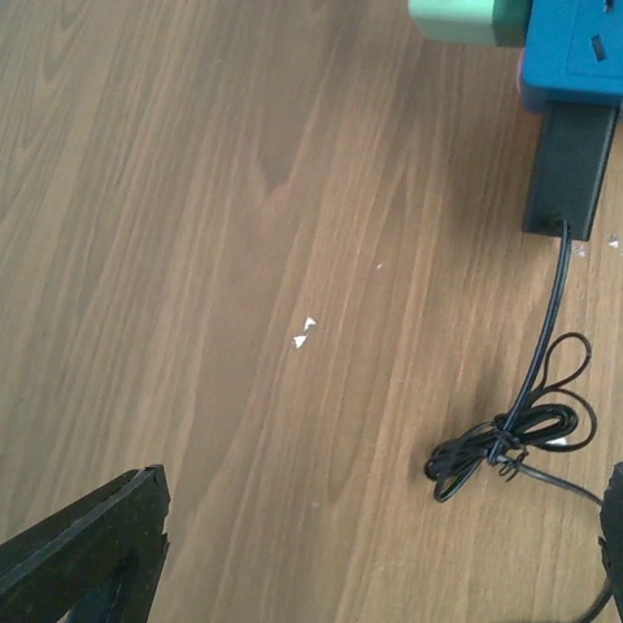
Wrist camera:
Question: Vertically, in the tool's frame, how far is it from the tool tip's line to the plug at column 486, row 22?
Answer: Up 8.9 cm.

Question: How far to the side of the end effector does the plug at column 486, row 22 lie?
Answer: Right 3.8 cm.

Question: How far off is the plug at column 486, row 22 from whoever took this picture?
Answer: About 18.1 cm.

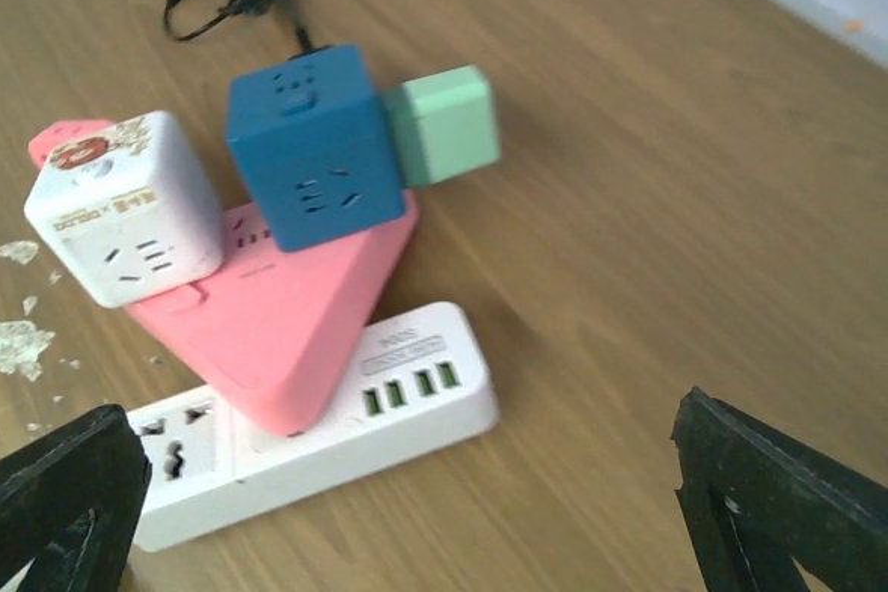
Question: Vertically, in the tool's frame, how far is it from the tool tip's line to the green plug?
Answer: Up 1.0 cm.

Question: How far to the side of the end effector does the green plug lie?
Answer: Right 1.3 cm.

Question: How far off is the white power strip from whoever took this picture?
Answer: About 22.8 cm.

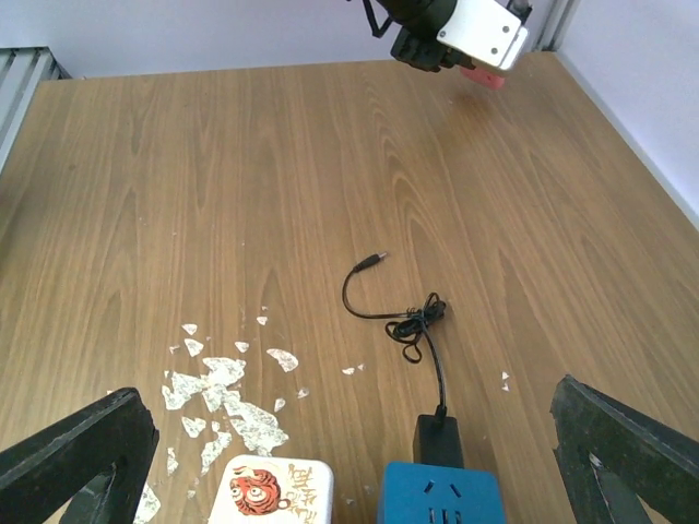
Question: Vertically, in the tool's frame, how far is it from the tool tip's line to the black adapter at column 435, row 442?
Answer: Down 14.3 cm.

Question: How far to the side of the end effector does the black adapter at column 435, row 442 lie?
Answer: Right 5.1 cm.

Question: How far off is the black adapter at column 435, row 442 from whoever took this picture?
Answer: About 26.2 cm.

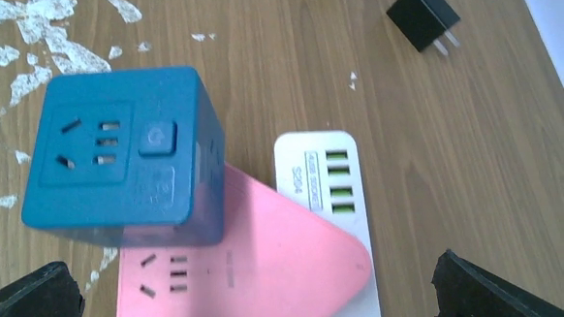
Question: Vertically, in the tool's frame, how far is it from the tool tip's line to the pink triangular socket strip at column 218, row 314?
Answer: Down 6.4 cm.

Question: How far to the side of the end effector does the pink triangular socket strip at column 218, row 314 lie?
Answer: Left 1.6 cm.

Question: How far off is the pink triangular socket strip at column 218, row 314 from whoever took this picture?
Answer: About 16.4 cm.

